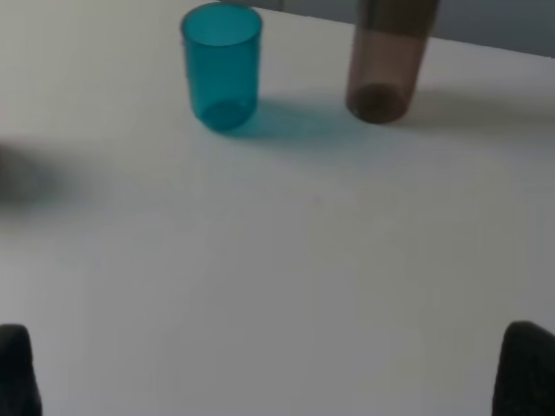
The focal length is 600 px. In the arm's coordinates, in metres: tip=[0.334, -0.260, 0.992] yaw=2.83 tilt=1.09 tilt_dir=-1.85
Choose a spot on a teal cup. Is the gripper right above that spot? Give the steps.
Teal cup: pixel (220, 64)
Where the gripper would land: below the image
Gap right in the image ≈ -0.018 m
Gap up in the image ≈ 0.272 m
Image right, in the arm's axes = (cos(yaw), sin(yaw)) = (cos(2.83), sin(2.83)) = (-0.952, 0.307)
Image up, in the arm's axes = (-sin(yaw), cos(yaw)) = (-0.307, -0.952)
Move = gap right × image right + gap up × image up = -0.018 × (-0.952, 0.307) + 0.272 × (-0.307, -0.952) = (-0.066, -0.264) m
Target = tip + move = (0.334, -0.260) + (-0.066, -0.264) = (0.268, -0.524) m
Length of the move = √((-0.066)² + (-0.264)²) = 0.272 m
Lined up (within 0.02 m)? 0.272 ≥ 0.02, so no
